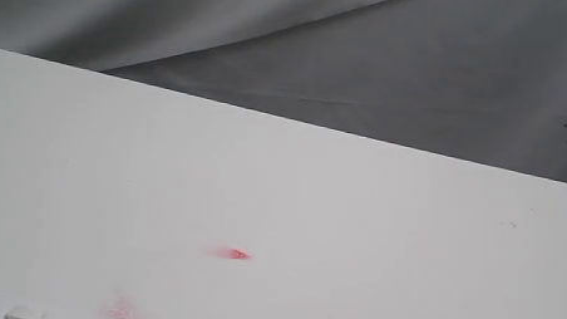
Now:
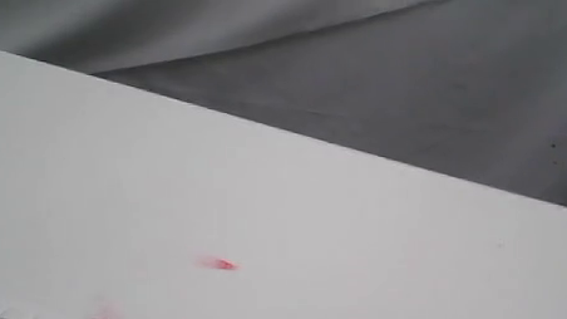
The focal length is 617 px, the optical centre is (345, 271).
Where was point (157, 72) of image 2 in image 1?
[165, 67]
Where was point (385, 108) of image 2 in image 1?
[393, 93]
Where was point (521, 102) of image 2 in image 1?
[531, 79]
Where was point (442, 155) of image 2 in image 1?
[452, 137]
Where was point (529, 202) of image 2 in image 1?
[541, 179]
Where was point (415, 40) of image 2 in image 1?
[420, 22]
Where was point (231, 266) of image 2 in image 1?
[244, 256]
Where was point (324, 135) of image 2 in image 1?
[332, 123]
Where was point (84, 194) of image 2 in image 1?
[92, 190]
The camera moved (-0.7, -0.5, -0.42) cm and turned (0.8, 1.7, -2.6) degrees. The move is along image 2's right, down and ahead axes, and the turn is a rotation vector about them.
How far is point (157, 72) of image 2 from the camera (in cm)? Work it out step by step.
Same point in image 1: (165, 67)
Lens distortion: small
Corrected for the turn = (165, 67) rotated by (-0.8, -1.7, 2.6) degrees = (155, 66)
Disparity in y = 66 - 72 = -6 px, too small to triangulate
Depth ≈ 127.9 cm
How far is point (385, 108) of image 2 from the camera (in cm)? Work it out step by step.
Same point in image 1: (393, 93)
Lens distortion: small
Corrected for the turn = (393, 93) rotated by (-0.8, -1.7, 2.6) degrees = (382, 105)
Disparity in x = 382 - 385 = -3 px, too small to triangulate
Depth ≈ 120.3 cm
